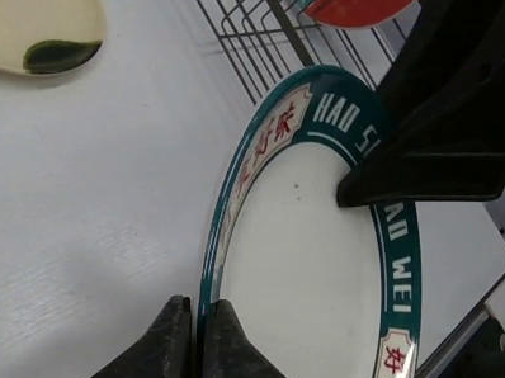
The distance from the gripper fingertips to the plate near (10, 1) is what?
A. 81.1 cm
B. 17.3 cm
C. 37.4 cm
C
